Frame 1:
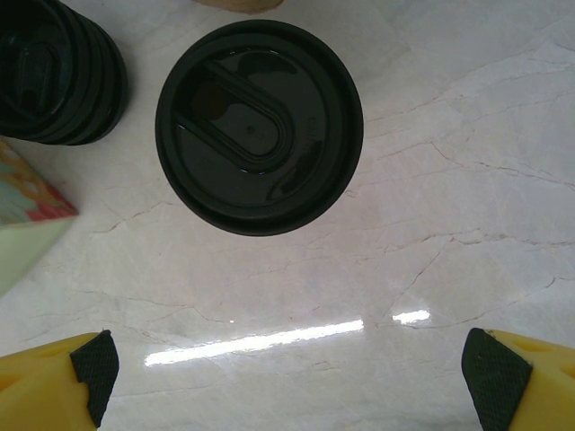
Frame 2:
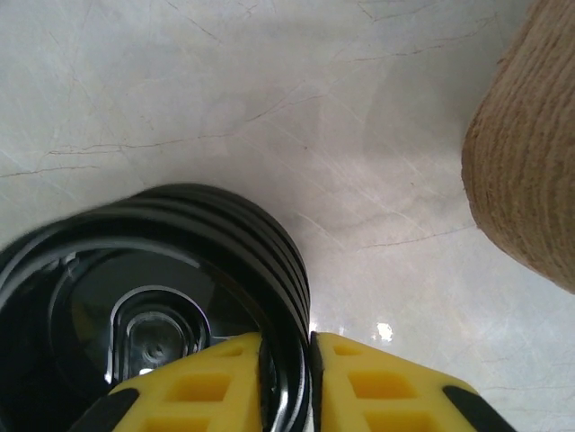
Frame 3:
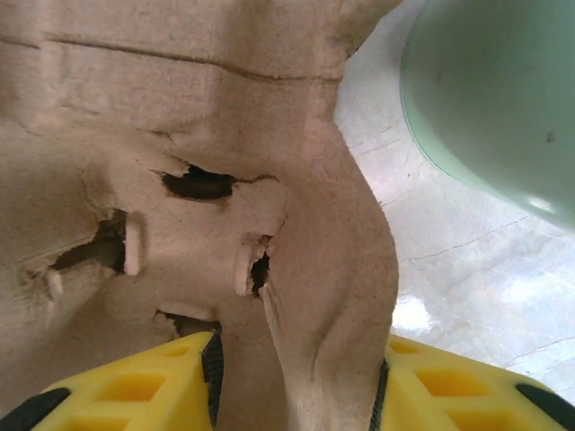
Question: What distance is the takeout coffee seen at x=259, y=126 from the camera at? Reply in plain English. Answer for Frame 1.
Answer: It's roughly 13.8 cm from the lens.

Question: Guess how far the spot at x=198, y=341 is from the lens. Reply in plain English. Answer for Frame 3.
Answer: 8.2 cm.

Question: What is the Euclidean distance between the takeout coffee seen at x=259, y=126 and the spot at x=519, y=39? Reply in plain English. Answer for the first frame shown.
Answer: I'd say 20.4 cm.

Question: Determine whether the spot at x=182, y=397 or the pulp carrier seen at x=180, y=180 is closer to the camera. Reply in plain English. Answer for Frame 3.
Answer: It's the spot at x=182, y=397.

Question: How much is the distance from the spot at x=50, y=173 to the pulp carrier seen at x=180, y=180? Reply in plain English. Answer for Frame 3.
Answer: roughly 3.3 cm

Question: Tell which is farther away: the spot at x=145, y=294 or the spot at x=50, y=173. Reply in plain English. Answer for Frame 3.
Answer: The spot at x=145, y=294 is further.

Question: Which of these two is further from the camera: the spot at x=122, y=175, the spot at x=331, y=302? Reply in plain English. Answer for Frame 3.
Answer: That's the spot at x=122, y=175.

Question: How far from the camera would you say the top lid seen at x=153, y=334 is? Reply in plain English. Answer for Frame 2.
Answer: I'd estimate 10.4 cm.

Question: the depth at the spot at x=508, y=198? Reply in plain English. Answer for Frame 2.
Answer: Close to 8.4 cm.

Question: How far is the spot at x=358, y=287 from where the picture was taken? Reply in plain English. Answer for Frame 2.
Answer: It's about 15.9 cm away.

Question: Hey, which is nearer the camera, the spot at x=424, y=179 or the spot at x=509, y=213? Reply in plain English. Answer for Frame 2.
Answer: That would be the spot at x=509, y=213.

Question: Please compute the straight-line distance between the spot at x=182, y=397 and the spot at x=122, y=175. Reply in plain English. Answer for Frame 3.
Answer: Around 6.4 cm, point to point.

